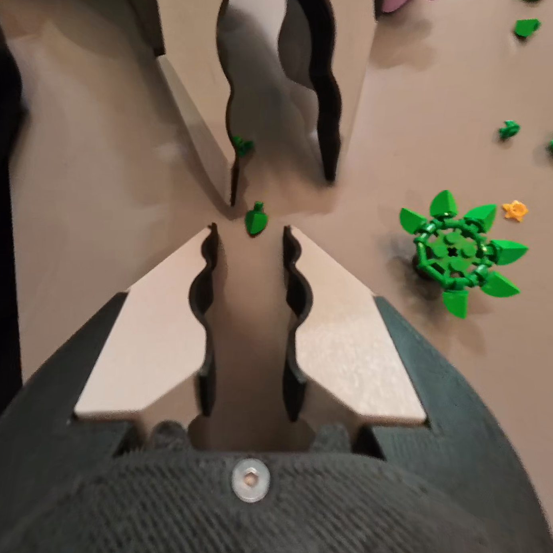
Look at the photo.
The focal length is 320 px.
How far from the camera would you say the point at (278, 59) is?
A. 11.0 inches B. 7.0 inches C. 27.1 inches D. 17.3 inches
B. 7.0 inches
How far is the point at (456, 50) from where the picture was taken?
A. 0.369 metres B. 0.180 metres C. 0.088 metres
B. 0.180 metres
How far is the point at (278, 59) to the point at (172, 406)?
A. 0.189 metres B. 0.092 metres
A. 0.189 metres
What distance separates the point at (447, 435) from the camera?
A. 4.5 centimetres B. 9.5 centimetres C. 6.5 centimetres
C. 6.5 centimetres
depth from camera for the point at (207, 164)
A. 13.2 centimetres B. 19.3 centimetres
A. 13.2 centimetres
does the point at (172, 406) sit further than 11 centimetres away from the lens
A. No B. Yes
A. No
